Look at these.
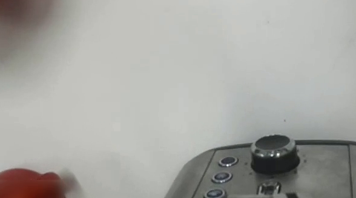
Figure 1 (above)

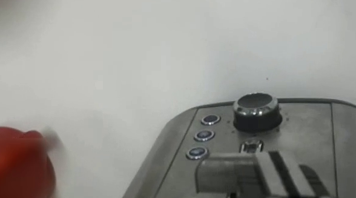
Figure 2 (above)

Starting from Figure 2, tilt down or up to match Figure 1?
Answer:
Up.
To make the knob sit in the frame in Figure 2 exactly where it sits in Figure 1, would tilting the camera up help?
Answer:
Yes.
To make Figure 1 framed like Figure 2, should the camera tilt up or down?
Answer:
Down.
